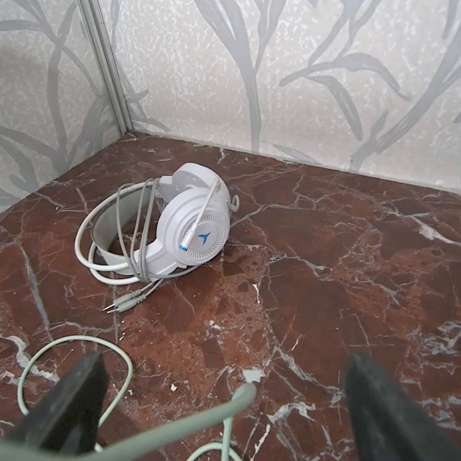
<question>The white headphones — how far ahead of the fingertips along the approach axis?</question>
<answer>23.6 cm</answer>
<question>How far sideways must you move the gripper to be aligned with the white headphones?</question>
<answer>Left by 2.7 cm</answer>
